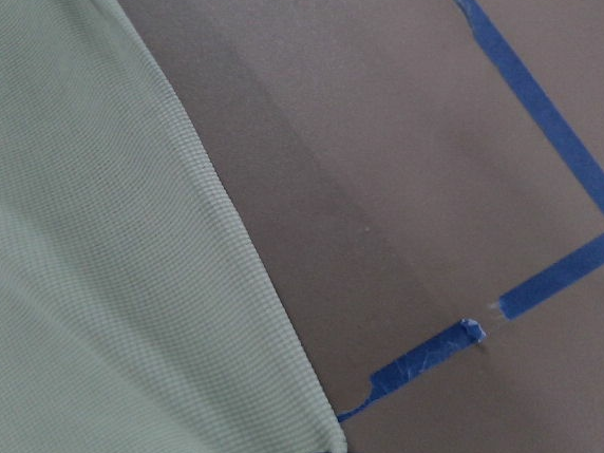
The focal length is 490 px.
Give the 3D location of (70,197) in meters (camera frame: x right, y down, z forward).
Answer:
(-0.096, -0.012, 0.201)

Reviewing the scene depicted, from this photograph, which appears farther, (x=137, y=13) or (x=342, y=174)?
(x=137, y=13)

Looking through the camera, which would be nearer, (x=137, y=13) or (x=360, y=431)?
(x=360, y=431)

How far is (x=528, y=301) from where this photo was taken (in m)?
0.19

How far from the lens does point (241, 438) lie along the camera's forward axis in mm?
168

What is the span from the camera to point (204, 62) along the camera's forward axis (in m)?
0.22

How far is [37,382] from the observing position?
0.645 ft

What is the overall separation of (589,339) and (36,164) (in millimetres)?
236

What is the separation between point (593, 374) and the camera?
0.19 m

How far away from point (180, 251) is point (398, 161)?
0.317 feet

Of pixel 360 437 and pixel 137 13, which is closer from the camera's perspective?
pixel 360 437

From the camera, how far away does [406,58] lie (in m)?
0.21

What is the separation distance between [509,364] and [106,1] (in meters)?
0.23

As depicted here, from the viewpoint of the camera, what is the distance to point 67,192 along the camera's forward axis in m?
0.20

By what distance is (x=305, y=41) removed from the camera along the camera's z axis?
216 millimetres

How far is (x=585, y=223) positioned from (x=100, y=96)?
205mm

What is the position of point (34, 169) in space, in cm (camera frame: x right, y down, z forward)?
(-11.4, -2.4, 20.7)

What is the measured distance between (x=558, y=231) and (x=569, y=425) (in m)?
0.07

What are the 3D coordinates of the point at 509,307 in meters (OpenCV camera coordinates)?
(0.082, 0.032, 0.194)

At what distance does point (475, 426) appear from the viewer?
191mm

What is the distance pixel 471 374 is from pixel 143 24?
8.29 inches
